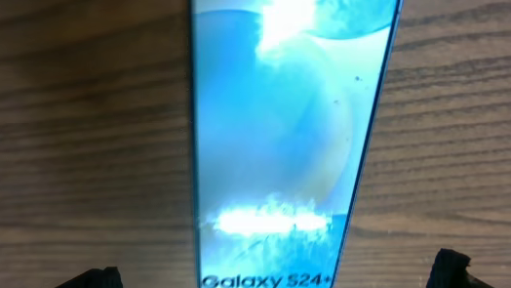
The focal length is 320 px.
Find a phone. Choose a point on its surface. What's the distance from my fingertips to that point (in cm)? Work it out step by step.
Where the fingertips would meet: pixel (260, 286), depth ~ 9.5 cm
Phone: pixel (290, 53), depth ~ 11.6 cm
Ahead = object depth - fingertip depth = 11.6 - 9.5 = 2.1 cm
Right of the fingertips ~ 1.1 cm
Down from the fingertips ~ -7.8 cm
Total distance = sqrt(ahead**2 + right**2 + down**2) = sqrt(2.1**2 + 1.1**2 + (-7.8)**2) = 8.2 cm
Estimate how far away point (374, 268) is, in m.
0.187
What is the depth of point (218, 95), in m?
0.119
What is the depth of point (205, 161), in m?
0.132
